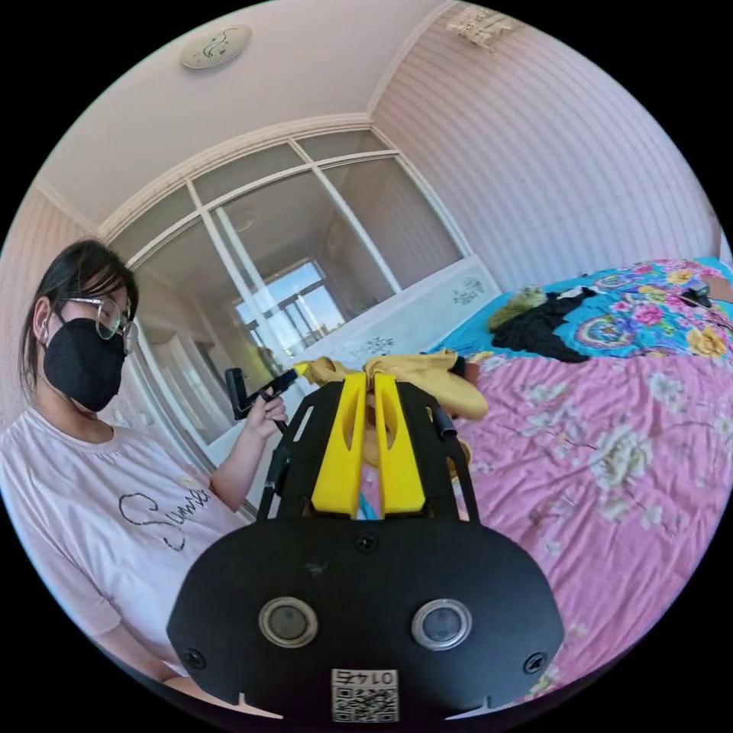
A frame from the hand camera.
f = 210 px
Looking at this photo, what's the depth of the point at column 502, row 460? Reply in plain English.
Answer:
In camera coordinates, the point at column 502, row 460 has a depth of 0.472 m.
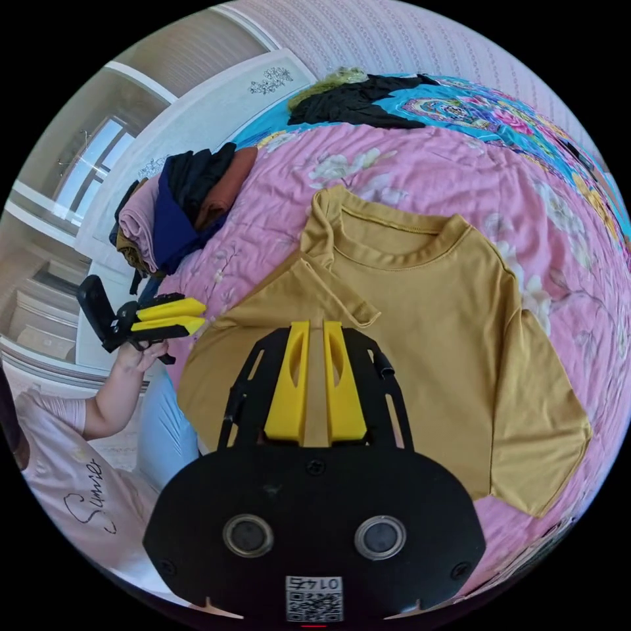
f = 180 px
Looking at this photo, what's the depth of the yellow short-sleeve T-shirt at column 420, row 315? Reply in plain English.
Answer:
In camera coordinates, the yellow short-sleeve T-shirt at column 420, row 315 has a depth of 0.179 m.
